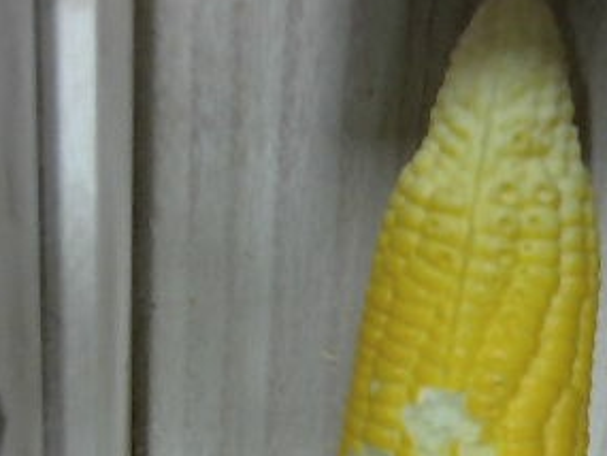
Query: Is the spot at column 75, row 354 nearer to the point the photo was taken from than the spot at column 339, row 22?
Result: yes
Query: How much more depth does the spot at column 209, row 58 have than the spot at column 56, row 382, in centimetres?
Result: Around 2.7cm deeper.
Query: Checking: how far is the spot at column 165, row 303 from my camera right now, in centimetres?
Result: That's 20.3cm.
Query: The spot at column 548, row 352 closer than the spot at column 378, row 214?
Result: yes
